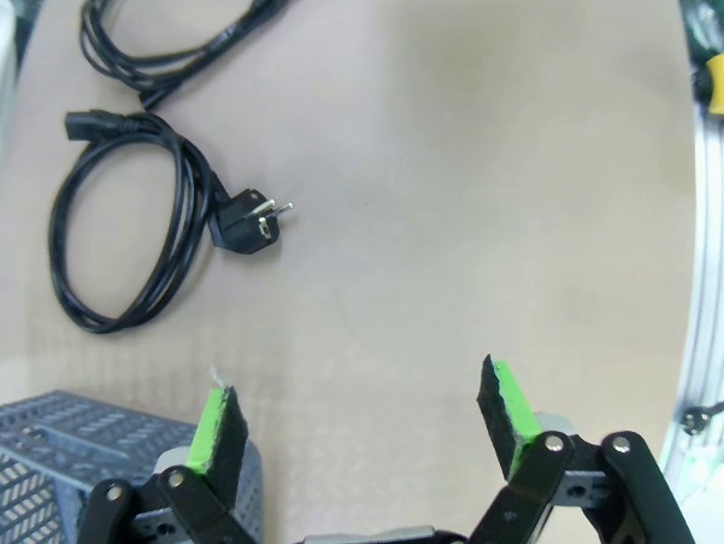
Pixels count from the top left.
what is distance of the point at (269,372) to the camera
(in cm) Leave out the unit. 28.4
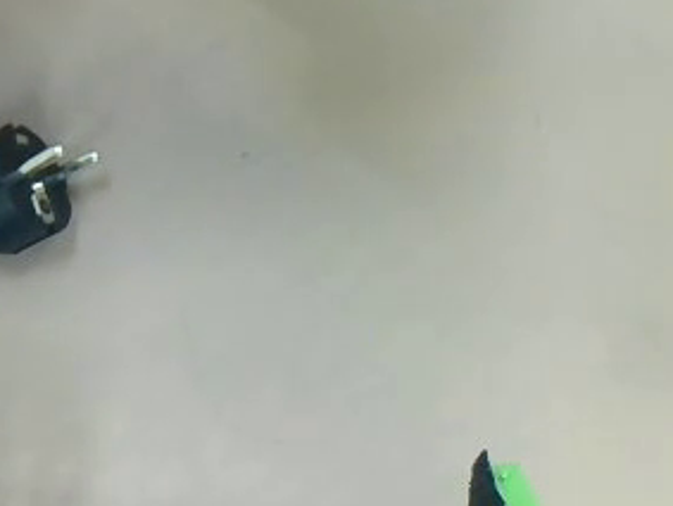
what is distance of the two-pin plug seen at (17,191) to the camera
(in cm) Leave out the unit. 24.6
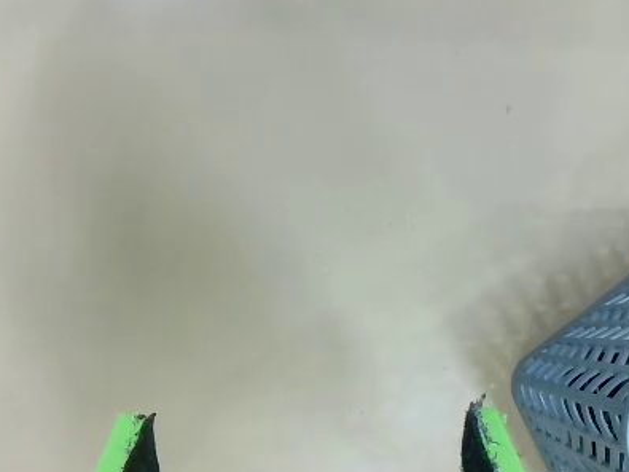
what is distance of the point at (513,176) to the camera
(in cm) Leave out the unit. 30.9
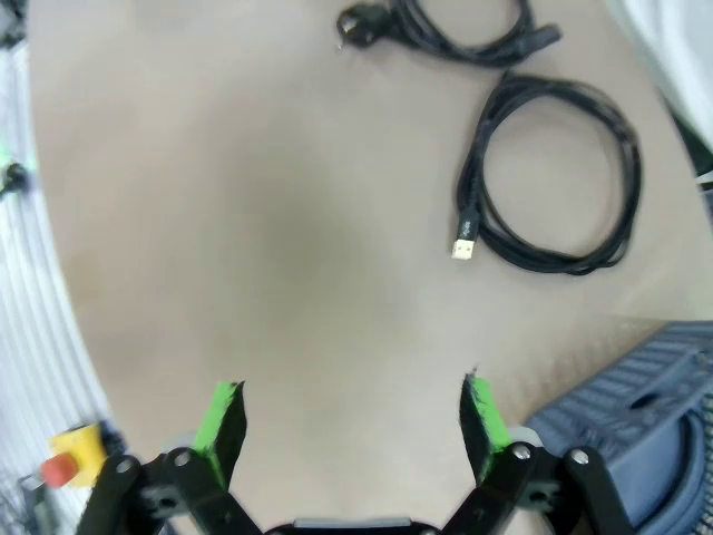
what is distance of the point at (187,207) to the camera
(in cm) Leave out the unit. 29.2
